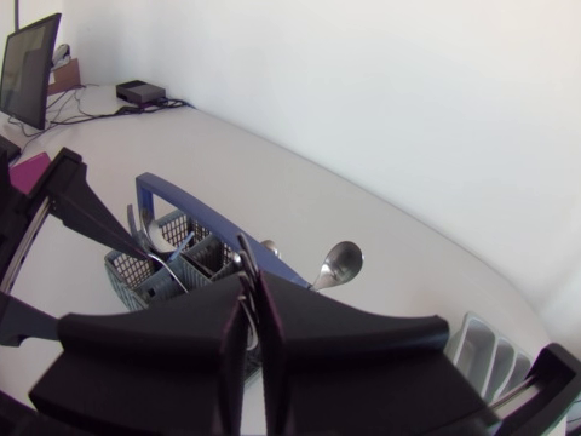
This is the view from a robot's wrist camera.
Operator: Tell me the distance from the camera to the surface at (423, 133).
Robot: 575 mm or so.
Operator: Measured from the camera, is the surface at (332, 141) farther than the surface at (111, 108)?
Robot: No.
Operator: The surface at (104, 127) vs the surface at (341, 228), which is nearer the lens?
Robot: the surface at (341, 228)
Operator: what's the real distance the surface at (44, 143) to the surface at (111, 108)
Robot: Close to 330 mm.
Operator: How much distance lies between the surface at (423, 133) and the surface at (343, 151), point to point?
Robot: Just about 225 mm.
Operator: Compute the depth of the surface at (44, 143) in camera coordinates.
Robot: Estimated at 599 mm.
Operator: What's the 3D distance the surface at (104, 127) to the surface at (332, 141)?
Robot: Somewhere around 731 mm.
